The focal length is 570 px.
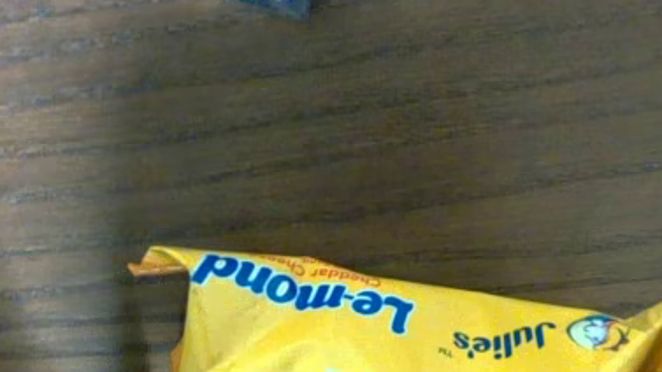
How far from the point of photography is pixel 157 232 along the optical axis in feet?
0.32

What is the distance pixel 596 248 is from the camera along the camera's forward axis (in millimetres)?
89

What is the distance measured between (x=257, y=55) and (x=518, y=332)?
58mm

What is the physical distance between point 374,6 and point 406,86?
0.043ft

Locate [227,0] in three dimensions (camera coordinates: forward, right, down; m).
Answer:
(0.093, -0.016, -0.029)

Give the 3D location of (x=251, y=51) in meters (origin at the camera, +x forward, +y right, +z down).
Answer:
(0.093, -0.012, -0.021)

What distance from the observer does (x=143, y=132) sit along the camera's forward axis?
0.10 metres

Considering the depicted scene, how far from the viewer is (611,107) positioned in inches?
3.41

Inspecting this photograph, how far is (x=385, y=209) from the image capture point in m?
0.09

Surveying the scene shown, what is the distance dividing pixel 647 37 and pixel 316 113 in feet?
0.17

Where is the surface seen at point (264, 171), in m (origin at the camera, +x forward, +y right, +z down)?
(0.094, -0.010, -0.002)

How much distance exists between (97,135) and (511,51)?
6.8cm

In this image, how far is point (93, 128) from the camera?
0.318ft

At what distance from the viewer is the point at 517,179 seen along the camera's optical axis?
3.52 inches

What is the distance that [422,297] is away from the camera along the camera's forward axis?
7.9 centimetres

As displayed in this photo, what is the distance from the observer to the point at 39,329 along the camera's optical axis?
0.331 ft

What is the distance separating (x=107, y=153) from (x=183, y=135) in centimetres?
1.3

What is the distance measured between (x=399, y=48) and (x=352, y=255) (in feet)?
0.11
